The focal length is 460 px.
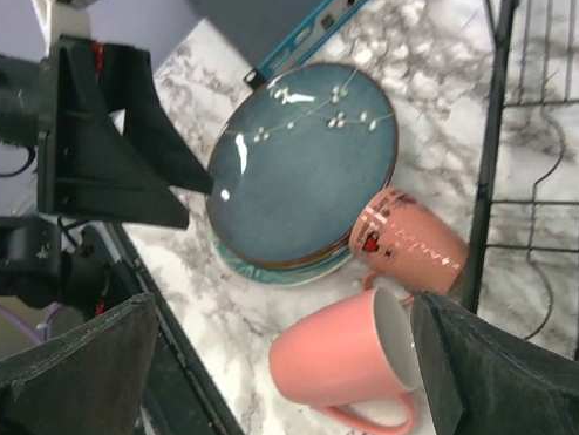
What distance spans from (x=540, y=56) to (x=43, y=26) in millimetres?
402

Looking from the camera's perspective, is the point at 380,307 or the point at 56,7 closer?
the point at 56,7

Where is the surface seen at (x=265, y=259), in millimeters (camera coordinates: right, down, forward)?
(-22, 39, 423)

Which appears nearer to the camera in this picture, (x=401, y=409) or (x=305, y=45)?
(x=401, y=409)

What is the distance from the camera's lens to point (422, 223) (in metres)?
0.356

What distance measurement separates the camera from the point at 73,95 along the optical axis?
268 mm

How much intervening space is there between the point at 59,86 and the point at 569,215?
1.219 feet

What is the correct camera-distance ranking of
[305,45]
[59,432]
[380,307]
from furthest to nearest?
[305,45] → [380,307] → [59,432]

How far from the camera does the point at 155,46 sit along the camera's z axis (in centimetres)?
74.9

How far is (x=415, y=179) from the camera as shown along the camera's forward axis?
1.435 ft

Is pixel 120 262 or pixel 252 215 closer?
pixel 252 215

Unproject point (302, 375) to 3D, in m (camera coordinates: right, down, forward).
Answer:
(0.010, 0.122, 0.347)

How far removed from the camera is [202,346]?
490 mm

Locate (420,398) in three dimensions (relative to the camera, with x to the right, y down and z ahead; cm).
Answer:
(10.7, 14.8, 36.4)

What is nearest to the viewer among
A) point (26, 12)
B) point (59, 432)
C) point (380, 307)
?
point (59, 432)

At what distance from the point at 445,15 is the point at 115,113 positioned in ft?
1.157

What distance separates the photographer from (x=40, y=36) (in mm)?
661

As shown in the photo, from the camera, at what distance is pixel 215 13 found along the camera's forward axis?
2.046 ft

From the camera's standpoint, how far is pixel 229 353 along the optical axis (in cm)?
46.9

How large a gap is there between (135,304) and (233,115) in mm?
403

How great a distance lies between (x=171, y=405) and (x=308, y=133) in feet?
1.049

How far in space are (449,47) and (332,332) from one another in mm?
321

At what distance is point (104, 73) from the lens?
0.328m
